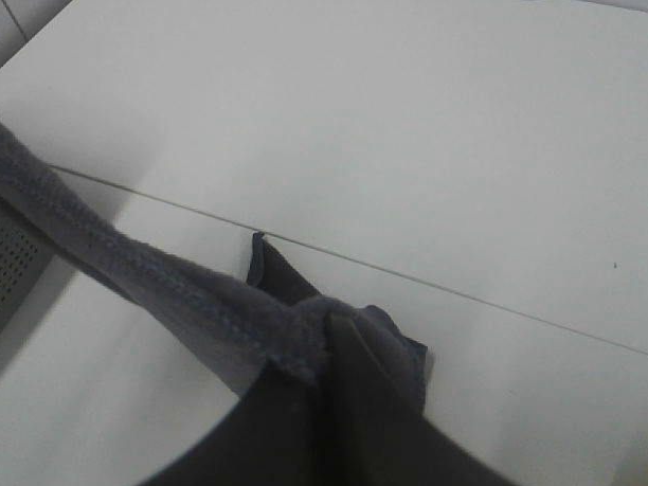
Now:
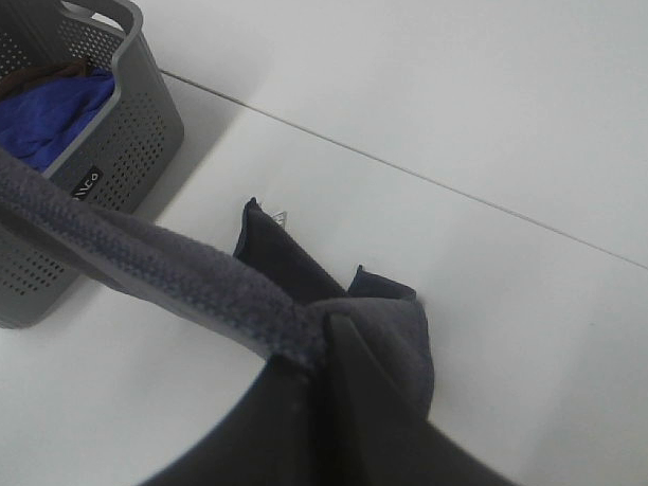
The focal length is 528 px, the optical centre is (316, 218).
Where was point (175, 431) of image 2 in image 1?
out of view
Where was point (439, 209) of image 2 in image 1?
[348, 284]
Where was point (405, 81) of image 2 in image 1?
[302, 154]
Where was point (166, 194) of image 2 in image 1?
[47, 298]
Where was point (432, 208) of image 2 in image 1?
[341, 284]
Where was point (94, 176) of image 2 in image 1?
out of view
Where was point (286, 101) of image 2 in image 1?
[180, 183]
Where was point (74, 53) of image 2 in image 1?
out of view
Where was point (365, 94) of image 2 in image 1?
[263, 170]
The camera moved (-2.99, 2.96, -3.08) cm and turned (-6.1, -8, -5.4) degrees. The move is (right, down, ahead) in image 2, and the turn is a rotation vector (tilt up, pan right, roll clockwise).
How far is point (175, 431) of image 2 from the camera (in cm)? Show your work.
Same point in image 1: out of view, so can't triangulate
Depth ≈ 53.4 cm
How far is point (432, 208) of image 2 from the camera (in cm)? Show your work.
Same point in image 1: (341, 284)
Lens distortion: small
Without the rotation = (341, 284) rotated by (6.1, 8, 5.4) degrees = (412, 234)
Disparity in y = 234 − 208 = 26 px
Pixels from centre = 234 − 218 = 16 px
Depth = (focal length × move down − pixels from centre × move ahead) ÷ disparity = (528 × 2.96 − 16 × (-3.08)) ÷ 26 = (1562.88 − (-49.28)) ÷ 26 = 1612.16 ÷ 26 = 62.0 cm
